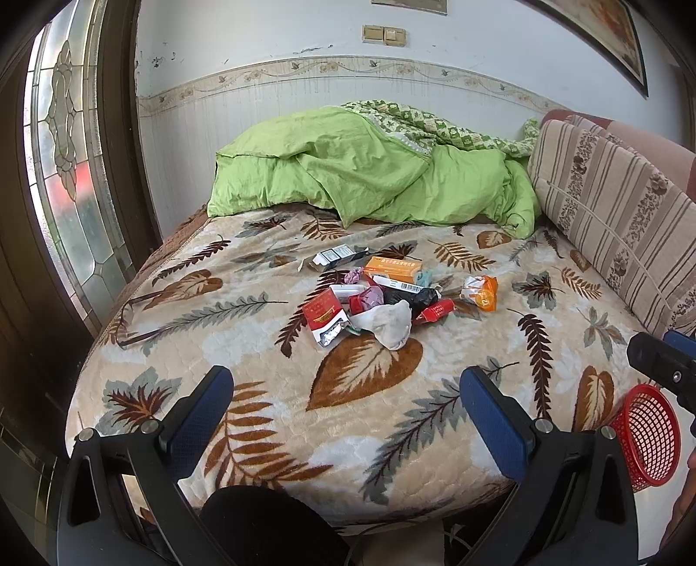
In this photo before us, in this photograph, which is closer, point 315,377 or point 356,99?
point 315,377

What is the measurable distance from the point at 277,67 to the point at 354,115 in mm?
414

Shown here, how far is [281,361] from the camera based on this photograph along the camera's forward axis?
0.336m

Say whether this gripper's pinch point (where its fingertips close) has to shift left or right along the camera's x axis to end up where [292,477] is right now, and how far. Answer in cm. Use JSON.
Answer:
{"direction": "left", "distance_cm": 5.5}

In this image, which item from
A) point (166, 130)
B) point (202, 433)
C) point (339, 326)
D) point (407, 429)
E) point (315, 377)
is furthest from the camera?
point (166, 130)

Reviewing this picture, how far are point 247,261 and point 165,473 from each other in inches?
21.52

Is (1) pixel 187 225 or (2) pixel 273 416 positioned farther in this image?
(1) pixel 187 225

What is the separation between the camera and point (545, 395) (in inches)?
10.80

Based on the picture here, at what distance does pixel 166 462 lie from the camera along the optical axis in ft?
0.175

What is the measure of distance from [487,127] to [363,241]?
871 mm

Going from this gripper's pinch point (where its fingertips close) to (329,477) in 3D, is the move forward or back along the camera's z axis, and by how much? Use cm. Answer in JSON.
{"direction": "forward", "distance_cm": 9.3}

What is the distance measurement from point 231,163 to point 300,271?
54.8 cm

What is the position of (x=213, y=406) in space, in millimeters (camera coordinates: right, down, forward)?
(-53, 46, 89)

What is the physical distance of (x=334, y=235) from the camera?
0.664 metres

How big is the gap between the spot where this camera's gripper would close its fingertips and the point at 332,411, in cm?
18.1

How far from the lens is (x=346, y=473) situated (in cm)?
22.8

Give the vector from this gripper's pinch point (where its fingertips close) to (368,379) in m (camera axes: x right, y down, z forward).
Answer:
(0.026, 0.075, 0.186)

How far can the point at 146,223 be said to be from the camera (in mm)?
881

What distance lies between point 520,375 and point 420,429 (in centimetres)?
17.3

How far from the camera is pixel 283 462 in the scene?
23.0 cm

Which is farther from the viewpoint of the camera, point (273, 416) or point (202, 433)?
point (273, 416)

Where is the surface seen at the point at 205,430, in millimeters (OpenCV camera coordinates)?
(-53, 52, 79)

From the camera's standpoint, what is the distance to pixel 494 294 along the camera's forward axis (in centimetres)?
40.6

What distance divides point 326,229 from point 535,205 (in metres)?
0.690

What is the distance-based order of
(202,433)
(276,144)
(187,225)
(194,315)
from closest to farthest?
(202,433)
(194,315)
(276,144)
(187,225)

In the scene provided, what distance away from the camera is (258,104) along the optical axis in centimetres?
81.1

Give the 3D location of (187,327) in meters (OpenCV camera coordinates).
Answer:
(-0.262, 0.061, 0.380)
